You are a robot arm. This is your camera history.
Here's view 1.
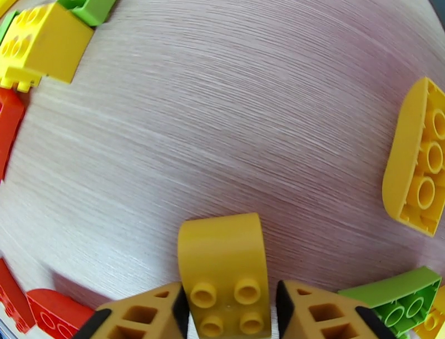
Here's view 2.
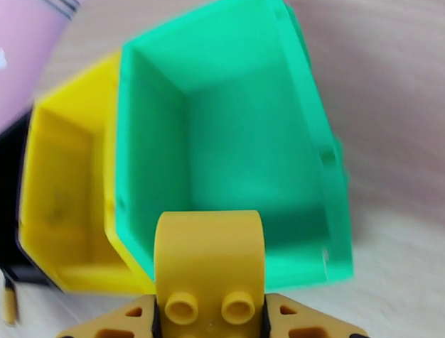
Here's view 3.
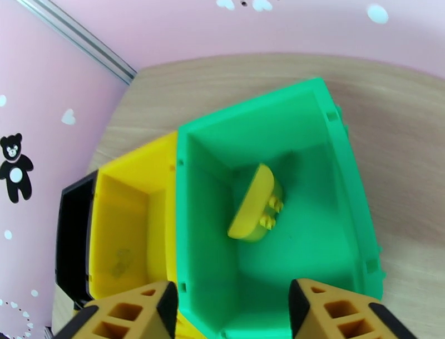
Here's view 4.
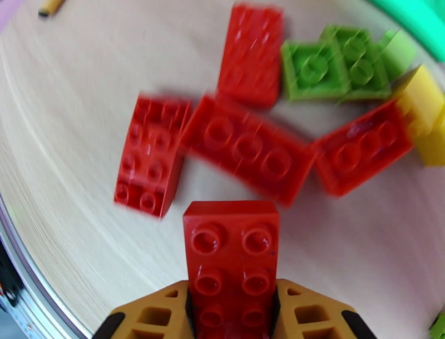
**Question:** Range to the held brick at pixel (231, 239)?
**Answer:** About 7.3 cm.

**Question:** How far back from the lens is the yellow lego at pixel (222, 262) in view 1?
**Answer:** About 7.8 cm.

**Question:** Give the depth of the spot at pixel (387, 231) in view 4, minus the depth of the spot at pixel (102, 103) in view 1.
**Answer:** 3.8 cm.

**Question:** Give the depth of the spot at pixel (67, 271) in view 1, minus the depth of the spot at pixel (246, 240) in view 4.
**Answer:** 2.9 cm.

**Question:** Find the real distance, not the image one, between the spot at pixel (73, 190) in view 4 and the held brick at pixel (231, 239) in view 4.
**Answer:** About 13.3 cm.

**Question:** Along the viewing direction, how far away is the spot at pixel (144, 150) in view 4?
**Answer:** About 11.6 cm.

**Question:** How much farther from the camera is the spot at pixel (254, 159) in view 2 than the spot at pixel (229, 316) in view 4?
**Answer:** 14.3 cm.

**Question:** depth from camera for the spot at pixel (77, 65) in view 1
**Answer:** About 9.1 cm.

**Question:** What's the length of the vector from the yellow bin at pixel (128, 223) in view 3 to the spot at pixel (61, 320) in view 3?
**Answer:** About 38.3 cm.

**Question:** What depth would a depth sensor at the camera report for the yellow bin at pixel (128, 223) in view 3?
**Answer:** About 23.9 cm.

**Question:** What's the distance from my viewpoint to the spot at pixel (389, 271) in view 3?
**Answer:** About 14.0 cm.

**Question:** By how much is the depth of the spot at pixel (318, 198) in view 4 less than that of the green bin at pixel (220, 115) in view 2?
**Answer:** 10.4 cm.

